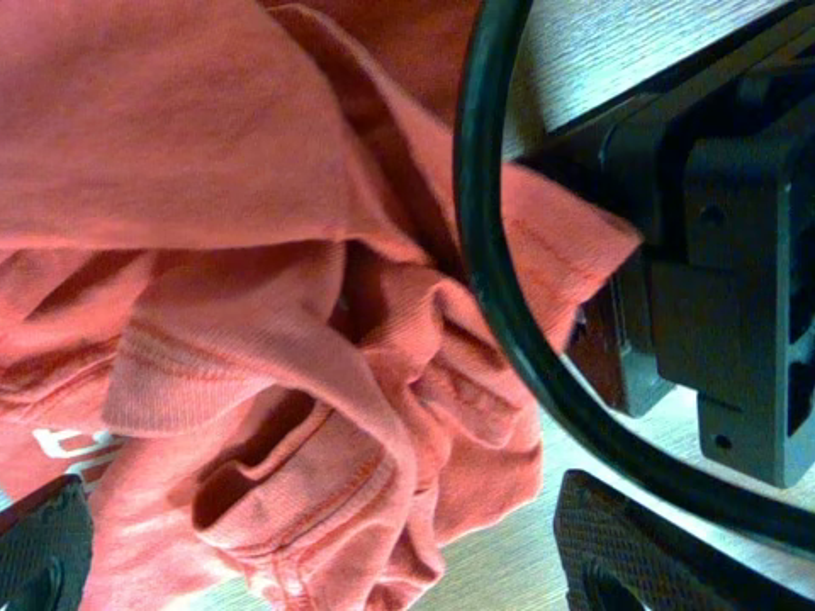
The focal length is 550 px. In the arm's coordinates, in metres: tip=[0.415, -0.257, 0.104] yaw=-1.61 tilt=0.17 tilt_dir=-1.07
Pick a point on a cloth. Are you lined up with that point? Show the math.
Cloth: at (226, 381)
Where the gripper would land: (295, 366)
Gap right in the picture ≈ -0.018 m
Gap up in the picture ≈ -0.004 m
Picture right, in the arm's axes = (cos(yaw), sin(yaw)) = (cos(-1.61), sin(-1.61)) = (-0.039, -0.999)
Picture up, in the arm's axes = (-sin(yaw), cos(yaw)) = (0.999, -0.039)
Move = gap right * picture right + gap up * picture up = -0.018 * (-0.039, -0.999) + (-0.004) * (0.999, -0.039) = (-0.003, 0.018) m
Target = tip + move = (0.415, -0.257) + (-0.003, 0.018) = (0.412, -0.239) m
Length of the move = sqrt((-0.003)^2 + 0.018^2) = 0.018 m
Lined up (within 0.02 m)? 0.018 < 0.02, so yes
